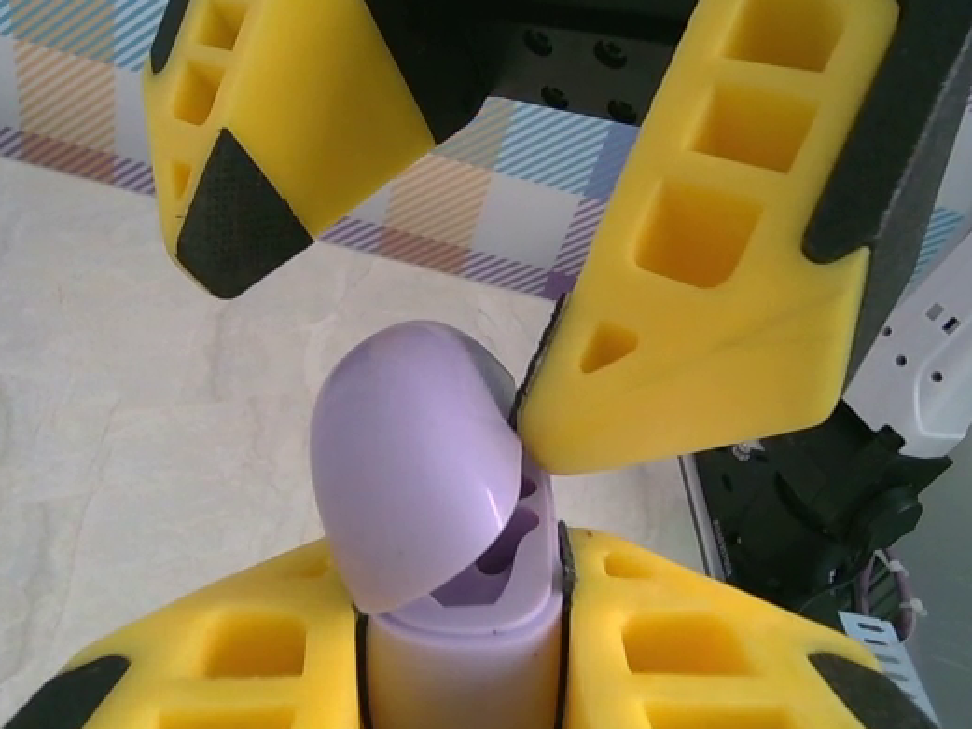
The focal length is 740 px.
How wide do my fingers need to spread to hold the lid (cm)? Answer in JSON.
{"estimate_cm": 2.0}
